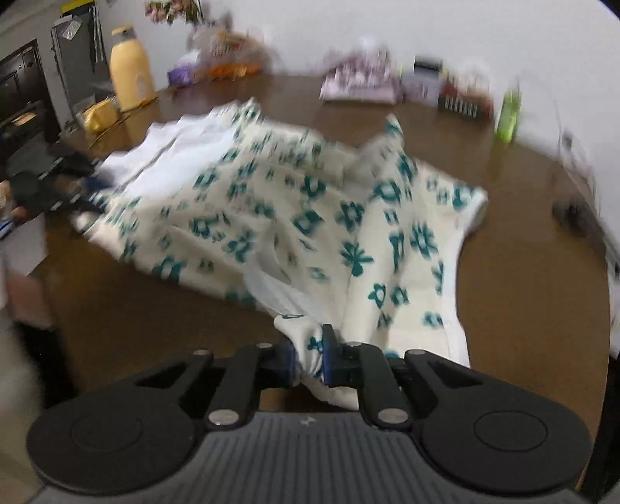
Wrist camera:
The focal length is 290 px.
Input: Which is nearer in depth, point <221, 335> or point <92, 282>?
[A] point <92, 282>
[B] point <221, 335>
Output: B
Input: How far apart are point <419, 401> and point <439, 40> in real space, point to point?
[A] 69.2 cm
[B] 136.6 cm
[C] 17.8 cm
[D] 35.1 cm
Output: A
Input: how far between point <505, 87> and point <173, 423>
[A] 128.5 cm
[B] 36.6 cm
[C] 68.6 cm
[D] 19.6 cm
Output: C
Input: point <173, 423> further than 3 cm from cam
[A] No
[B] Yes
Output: B
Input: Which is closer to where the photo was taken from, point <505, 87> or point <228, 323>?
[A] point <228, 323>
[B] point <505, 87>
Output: A
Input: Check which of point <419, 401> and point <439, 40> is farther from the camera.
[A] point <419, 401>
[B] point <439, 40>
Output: B
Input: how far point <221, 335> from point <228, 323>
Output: 1.1 cm.
